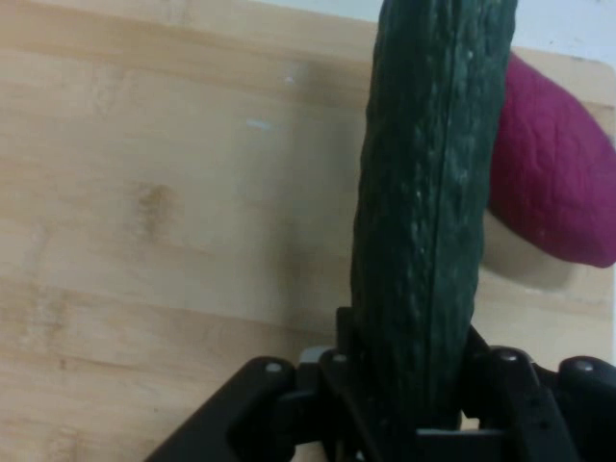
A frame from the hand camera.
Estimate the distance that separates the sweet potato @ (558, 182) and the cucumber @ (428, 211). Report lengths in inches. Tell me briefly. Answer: Close to 3.3 inches.
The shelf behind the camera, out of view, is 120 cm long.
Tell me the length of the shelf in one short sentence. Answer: The shelf is 120 cm long.
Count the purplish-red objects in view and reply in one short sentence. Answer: There is one purplish-red object.
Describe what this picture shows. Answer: A black robotic gripper holds a dark green cucumber over a light wooden surface, with a purplish-red object that looks like a sweet potato lying behind it.
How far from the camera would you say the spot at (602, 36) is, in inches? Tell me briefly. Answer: Looks like 10.2 inches.
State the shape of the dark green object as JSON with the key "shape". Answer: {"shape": "long cylinder"}
